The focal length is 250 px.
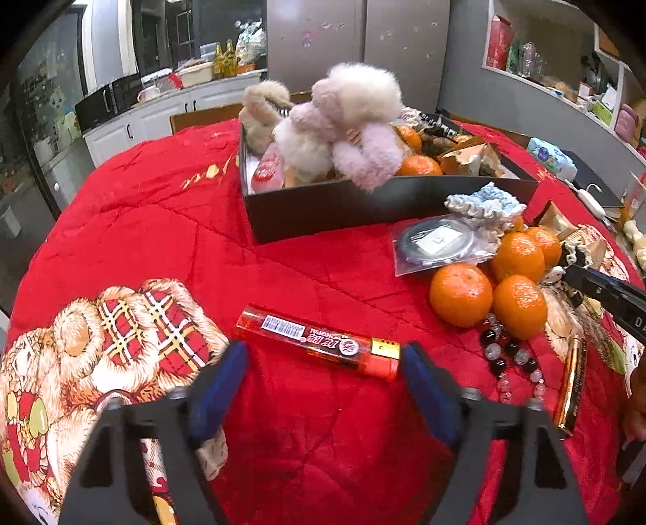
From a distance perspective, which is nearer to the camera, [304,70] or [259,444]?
[259,444]

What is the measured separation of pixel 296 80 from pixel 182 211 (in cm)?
105.4

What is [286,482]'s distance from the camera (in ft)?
0.250

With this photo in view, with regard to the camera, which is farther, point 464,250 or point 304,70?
point 304,70

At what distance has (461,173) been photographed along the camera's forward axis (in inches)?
7.06

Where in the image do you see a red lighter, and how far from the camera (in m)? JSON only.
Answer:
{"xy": [319, 347], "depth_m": 0.108}

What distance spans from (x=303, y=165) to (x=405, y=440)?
17.3 cm

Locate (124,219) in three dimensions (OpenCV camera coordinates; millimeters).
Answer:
(-199, -58, 183)

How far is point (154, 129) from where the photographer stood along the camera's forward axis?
1.086 m

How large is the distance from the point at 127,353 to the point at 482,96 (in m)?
1.393

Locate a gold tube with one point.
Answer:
[571,383]

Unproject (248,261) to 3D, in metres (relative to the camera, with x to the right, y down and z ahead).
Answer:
(-0.047, -0.009, 0.152)

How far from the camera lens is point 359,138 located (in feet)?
0.441

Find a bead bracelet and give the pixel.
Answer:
(504, 355)

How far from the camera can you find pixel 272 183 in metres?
0.182

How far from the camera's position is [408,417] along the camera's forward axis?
96mm

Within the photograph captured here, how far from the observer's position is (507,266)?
130 millimetres

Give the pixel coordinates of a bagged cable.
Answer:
(436, 246)

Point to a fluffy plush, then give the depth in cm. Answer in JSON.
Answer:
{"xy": [347, 120], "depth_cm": 13.2}

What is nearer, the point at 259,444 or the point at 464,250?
the point at 259,444

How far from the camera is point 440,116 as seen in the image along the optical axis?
0.309m

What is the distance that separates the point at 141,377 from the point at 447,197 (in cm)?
23.9
